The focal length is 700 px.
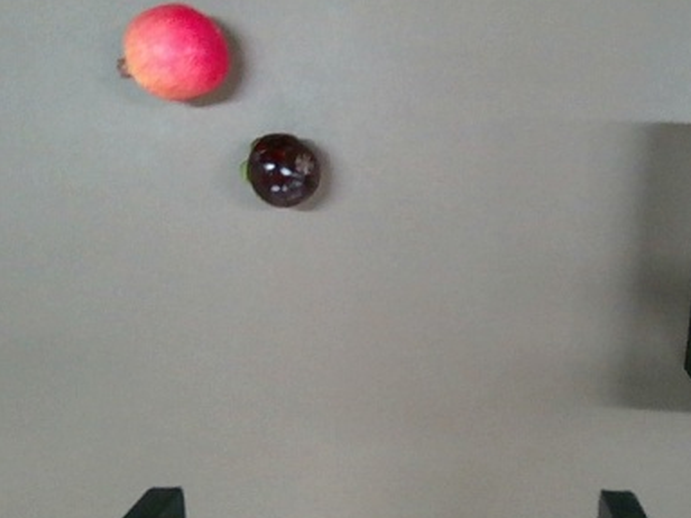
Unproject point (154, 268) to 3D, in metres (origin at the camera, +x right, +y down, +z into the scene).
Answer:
(-0.169, 0.008, 0.652)

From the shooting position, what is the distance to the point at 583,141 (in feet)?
1.899

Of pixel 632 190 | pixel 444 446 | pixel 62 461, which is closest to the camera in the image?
pixel 632 190

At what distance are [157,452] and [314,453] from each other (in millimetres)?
147

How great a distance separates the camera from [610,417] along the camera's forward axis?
0.604 meters

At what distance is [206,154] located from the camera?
0.632 meters

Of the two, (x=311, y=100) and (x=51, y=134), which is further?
(x=51, y=134)

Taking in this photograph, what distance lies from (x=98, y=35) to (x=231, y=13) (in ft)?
0.390

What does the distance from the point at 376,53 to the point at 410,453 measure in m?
0.357

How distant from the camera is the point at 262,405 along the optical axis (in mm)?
652

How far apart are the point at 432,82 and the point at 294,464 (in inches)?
14.41

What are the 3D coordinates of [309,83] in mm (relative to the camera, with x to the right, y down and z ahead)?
(-29, -150, 610)

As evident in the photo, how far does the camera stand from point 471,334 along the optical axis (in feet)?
2.015

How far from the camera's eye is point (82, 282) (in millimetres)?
664

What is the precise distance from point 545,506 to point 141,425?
0.380m

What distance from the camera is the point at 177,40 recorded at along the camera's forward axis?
0.558 m

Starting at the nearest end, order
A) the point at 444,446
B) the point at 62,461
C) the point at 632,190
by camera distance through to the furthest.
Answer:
the point at 632,190, the point at 444,446, the point at 62,461

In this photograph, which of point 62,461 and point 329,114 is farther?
point 62,461

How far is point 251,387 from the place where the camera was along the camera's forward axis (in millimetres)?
652

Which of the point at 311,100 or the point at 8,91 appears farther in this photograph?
the point at 8,91

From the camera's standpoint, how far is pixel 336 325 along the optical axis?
2.074ft

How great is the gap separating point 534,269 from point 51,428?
0.470 meters

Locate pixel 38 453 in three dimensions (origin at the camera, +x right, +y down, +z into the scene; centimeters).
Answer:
(-28.4, 18.3, 69.2)
